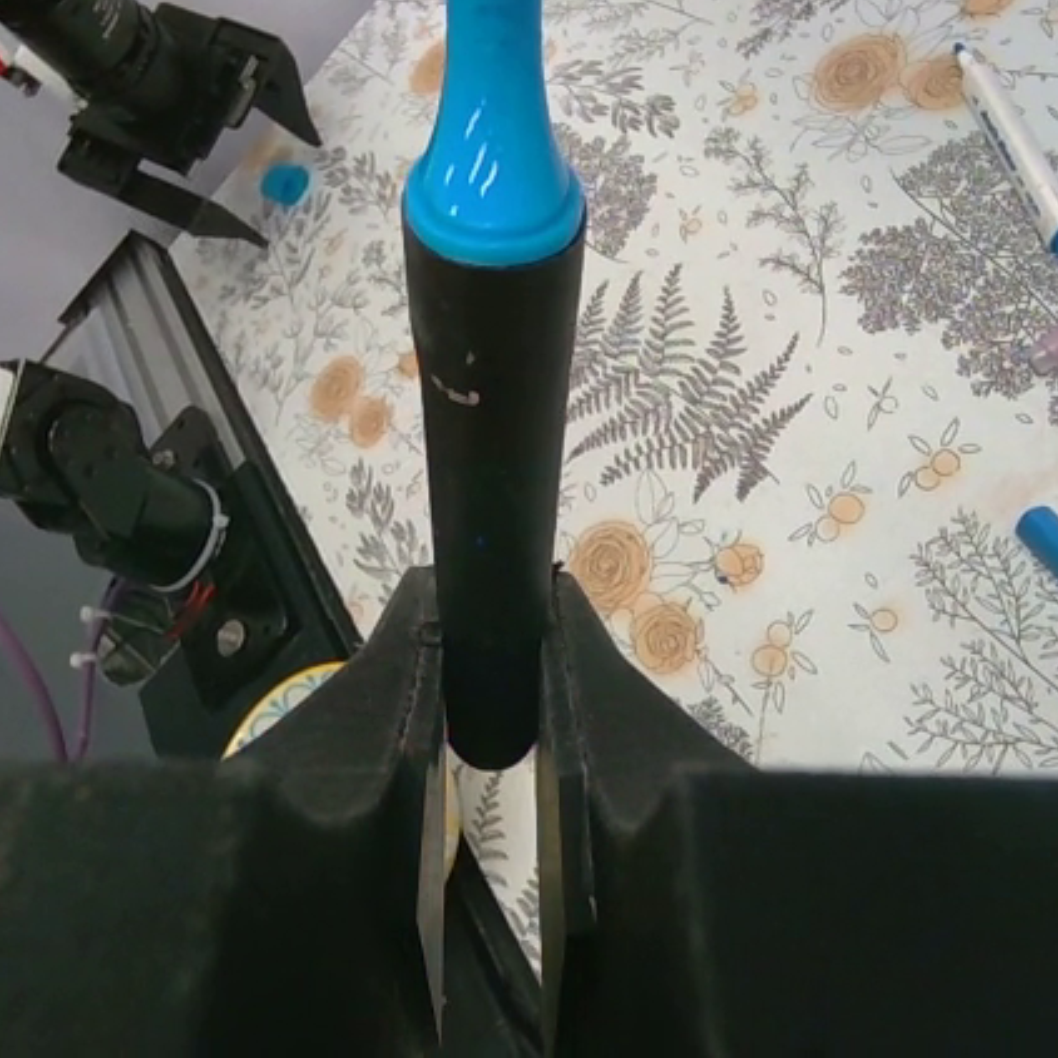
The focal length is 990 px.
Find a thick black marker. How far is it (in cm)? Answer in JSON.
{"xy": [492, 357], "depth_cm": 8.9}
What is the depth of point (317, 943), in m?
0.05
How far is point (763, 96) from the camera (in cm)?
44.6
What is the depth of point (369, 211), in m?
0.59
